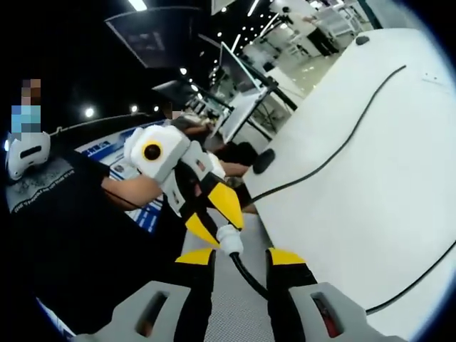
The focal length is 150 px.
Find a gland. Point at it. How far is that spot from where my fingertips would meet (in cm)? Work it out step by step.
Where the fingertips would meet: pixel (239, 246), depth ~ 12.5 cm
Gland: pixel (229, 241), depth ~ 12.6 cm
Ahead = object depth - fingertip depth = 12.6 - 12.5 = 0.1 cm
Right of the fingertips ~ -0.9 cm
Down from the fingertips ~ -0.4 cm
Distance = sqrt(ahead**2 + right**2 + down**2) = sqrt(0.1**2 + (-0.9)**2 + (-0.4)**2) = 1.0 cm
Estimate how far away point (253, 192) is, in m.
0.479
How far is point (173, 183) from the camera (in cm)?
18.5
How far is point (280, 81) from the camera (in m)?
1.620
